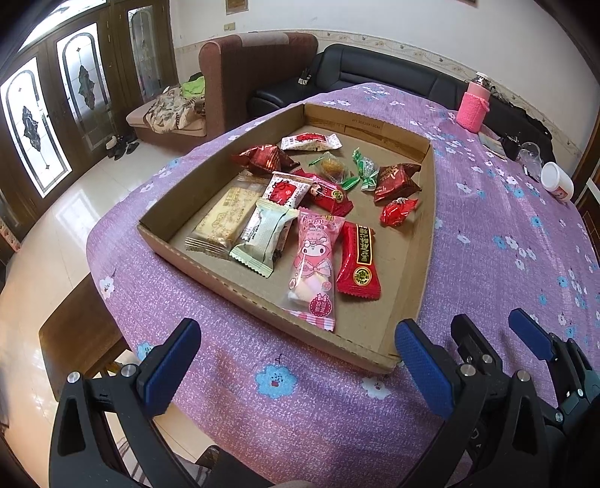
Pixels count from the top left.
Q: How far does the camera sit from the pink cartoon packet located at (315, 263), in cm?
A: It's 15.4 cm away.
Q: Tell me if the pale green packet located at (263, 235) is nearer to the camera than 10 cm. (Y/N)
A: N
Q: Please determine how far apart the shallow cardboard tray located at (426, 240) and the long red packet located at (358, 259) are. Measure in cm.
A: Looks like 5.9 cm.
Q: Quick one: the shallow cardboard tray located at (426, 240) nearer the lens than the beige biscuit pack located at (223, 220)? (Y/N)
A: Y
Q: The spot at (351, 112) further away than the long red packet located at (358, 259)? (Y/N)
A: Y
